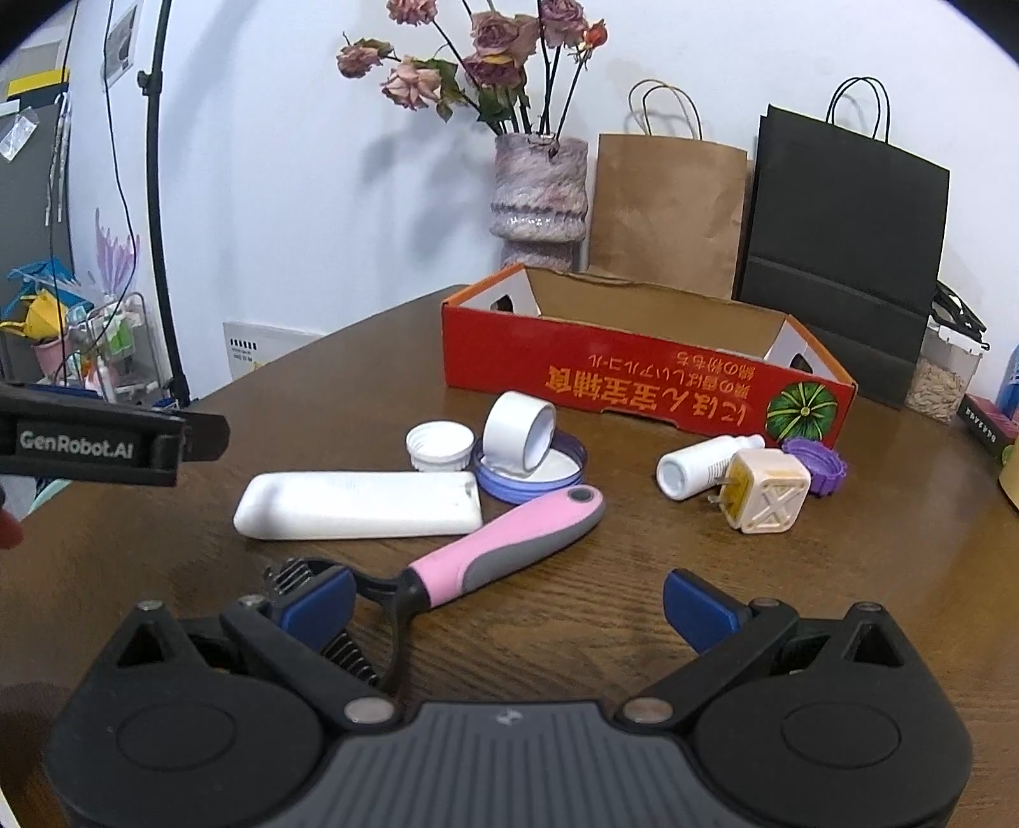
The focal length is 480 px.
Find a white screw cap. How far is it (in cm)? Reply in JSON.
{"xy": [440, 446], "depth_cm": 28.6}
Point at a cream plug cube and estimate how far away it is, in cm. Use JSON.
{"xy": [767, 500], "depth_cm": 24.1}
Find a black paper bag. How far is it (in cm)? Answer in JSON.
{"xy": [840, 255], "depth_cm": 42.4}
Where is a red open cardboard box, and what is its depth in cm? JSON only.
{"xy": [637, 376], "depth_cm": 33.9}
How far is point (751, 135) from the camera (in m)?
0.48
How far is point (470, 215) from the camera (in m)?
0.71
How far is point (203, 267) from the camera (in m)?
1.05
